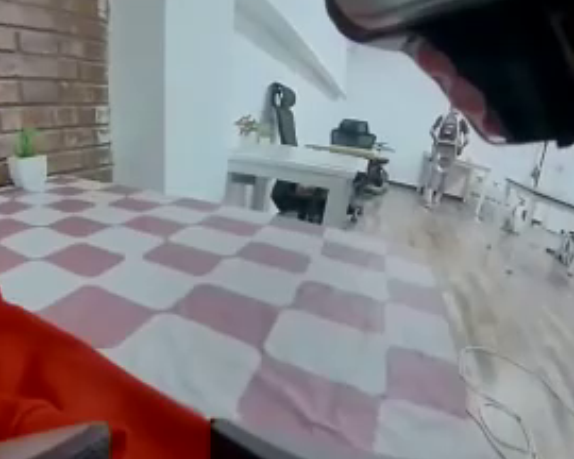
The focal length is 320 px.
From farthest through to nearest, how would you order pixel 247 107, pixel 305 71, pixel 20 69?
pixel 305 71 > pixel 247 107 > pixel 20 69

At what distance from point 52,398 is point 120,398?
0.04 meters

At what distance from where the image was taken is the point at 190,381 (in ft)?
0.59

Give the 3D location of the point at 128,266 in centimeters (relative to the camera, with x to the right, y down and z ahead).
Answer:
(-16.0, 3.7, 30.1)

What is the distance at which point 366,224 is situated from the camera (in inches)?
146.36

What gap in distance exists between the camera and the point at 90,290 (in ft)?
0.81

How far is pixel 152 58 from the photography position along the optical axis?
756 millimetres

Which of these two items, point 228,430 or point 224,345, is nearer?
point 228,430

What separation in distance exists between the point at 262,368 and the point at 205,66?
972 millimetres

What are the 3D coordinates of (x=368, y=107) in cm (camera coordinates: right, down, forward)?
(146.7, -208.1, 576.0)

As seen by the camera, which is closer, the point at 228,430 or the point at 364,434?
the point at 228,430

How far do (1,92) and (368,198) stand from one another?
4.62 meters

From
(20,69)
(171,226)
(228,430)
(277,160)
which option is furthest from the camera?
(277,160)

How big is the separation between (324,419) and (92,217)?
413 millimetres

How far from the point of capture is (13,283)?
0.729 feet

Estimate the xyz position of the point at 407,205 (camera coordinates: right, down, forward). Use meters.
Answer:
(1.812, -0.377, 5.121)

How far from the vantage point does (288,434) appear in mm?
165

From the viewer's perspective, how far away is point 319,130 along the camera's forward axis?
439.4cm

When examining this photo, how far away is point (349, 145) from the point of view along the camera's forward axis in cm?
402.4

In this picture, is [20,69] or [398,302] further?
[20,69]

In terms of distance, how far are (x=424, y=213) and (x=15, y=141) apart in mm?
4984

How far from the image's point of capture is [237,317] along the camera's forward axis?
0.26 meters

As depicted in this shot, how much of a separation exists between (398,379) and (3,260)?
1.295ft
